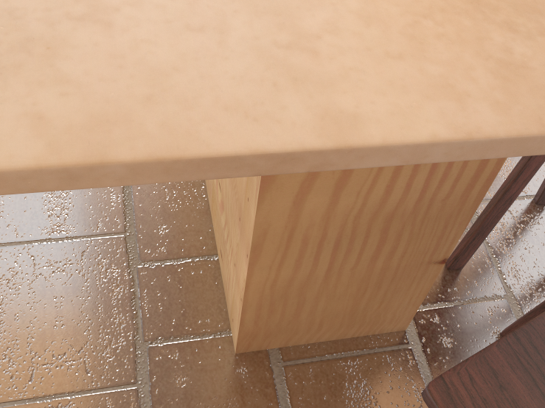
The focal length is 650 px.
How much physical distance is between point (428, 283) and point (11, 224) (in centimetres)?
130

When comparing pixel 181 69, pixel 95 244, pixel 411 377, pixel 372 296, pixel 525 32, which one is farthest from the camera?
pixel 95 244

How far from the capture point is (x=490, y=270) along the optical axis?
219 cm

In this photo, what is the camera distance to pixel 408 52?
2.71ft

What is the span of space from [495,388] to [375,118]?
51cm

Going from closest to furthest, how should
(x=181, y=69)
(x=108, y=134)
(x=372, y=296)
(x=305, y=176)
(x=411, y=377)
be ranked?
(x=108, y=134)
(x=181, y=69)
(x=305, y=176)
(x=372, y=296)
(x=411, y=377)

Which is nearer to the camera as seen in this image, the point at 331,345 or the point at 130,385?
the point at 130,385

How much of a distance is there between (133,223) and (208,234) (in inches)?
9.7

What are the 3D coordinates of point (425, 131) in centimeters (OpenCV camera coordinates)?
(17, -8, 74)

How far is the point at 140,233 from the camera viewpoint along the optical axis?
2.13m

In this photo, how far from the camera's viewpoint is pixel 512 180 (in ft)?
6.09

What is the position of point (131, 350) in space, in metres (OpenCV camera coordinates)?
(-0.40, 0.42, 1.87)

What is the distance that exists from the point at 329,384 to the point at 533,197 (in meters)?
1.12

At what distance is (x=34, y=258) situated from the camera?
2.03 metres

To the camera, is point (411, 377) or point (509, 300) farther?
point (509, 300)

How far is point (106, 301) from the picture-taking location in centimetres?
196

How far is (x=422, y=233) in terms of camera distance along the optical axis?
1564 millimetres

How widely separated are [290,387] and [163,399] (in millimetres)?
356

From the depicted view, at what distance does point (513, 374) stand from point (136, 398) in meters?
1.12

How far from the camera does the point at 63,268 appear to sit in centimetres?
202

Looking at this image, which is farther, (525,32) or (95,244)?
(95,244)

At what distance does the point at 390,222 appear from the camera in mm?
1497

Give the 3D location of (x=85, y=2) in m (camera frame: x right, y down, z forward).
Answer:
(-0.23, -0.25, 0.81)
